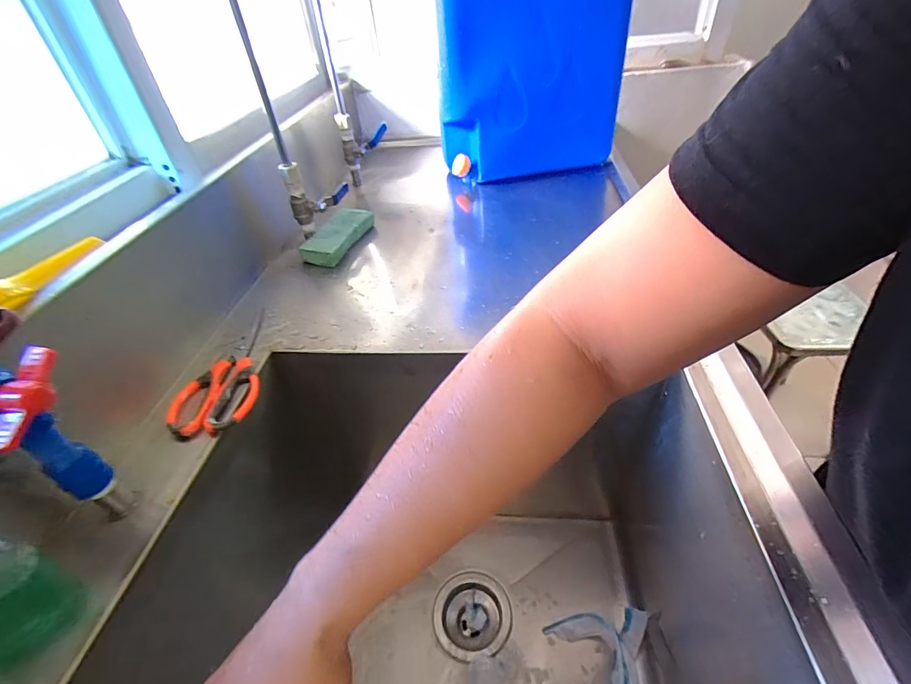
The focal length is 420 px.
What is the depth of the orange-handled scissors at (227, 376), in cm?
47.3
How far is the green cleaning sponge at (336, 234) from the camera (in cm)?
68.8
